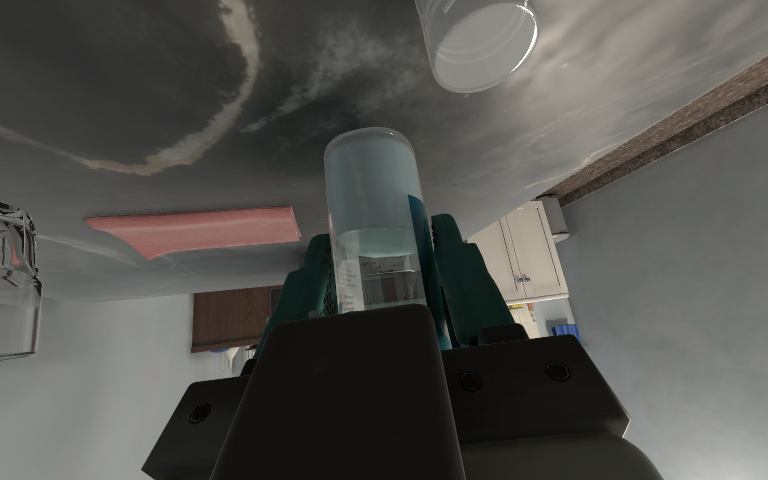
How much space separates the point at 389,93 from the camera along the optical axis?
14.0 centimetres

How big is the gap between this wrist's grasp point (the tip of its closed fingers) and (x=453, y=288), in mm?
61

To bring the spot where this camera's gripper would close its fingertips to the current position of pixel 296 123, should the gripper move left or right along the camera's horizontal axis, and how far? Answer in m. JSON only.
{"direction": "left", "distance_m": 0.044}

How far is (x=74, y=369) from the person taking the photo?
0.534 metres

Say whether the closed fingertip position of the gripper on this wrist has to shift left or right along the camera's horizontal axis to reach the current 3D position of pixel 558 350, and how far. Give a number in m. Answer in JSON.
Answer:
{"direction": "right", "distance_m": 0.038}

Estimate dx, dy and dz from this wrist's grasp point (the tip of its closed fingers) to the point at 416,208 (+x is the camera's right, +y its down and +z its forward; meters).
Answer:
(0.013, -0.017, -0.031)

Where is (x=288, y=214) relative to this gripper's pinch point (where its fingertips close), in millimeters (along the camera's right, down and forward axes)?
(-77, -24, 85)

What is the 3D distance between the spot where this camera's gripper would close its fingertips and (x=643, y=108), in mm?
174

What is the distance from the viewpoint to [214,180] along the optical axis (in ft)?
0.630

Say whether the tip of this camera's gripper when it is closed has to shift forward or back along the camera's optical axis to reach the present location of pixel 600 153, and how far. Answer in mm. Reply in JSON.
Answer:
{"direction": "forward", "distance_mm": 70}

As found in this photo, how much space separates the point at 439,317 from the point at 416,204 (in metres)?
0.047

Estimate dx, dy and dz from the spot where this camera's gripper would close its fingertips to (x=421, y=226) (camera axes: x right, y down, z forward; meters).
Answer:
(0.015, -0.009, -0.032)

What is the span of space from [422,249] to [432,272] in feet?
0.035

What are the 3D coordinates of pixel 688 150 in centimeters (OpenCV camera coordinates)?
(176.6, -51.9, 175.2)

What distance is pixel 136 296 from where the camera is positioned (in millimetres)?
517

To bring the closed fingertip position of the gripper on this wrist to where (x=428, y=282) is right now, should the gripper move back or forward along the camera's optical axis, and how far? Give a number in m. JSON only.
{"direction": "back", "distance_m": 0.040}

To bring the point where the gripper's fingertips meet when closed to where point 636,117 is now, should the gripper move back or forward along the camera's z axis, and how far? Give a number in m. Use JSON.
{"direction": "forward", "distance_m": 0.029}

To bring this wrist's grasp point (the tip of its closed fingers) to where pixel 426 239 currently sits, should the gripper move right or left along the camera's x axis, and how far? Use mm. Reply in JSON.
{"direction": "right", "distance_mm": 18}

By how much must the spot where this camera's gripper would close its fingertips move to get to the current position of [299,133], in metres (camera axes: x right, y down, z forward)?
(-0.045, -0.059, 0.000)
